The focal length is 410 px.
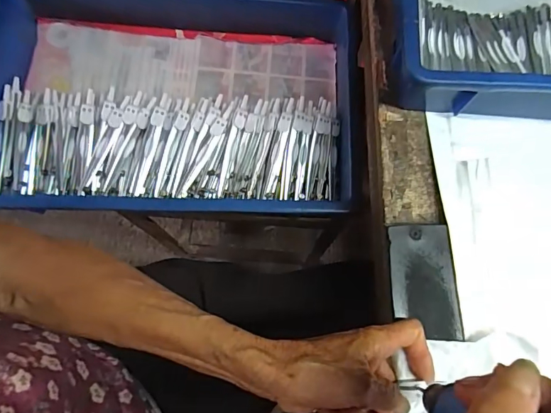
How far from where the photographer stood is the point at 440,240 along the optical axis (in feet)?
1.09

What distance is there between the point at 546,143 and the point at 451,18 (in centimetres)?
15.5

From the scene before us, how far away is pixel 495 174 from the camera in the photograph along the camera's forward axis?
0.35 meters

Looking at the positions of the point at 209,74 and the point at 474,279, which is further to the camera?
the point at 209,74

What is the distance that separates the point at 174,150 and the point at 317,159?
174mm

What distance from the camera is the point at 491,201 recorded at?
35.1cm

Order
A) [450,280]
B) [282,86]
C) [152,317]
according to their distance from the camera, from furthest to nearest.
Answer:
[282,86] → [450,280] → [152,317]

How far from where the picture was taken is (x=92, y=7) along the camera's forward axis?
1.899 feet

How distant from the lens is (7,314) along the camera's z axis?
1.004 ft

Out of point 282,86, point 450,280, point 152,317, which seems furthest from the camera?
point 282,86

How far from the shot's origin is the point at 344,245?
0.54 metres

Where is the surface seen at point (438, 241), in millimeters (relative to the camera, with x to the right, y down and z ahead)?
(138, 29, 333)

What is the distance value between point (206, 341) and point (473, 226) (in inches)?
9.36

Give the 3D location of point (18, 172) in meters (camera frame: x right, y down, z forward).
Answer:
(-0.294, -0.041, 0.529)

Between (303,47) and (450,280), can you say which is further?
(303,47)

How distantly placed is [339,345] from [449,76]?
0.21 metres

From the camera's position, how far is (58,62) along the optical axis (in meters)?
0.60

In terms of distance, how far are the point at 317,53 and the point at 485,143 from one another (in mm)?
308

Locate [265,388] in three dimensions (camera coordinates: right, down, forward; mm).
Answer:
(-4, 114, 266)

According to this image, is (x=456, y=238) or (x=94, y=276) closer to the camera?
(x=94, y=276)

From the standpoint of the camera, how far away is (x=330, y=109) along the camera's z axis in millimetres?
513

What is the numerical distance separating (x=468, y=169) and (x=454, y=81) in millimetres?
93

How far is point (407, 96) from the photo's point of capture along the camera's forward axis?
0.37m
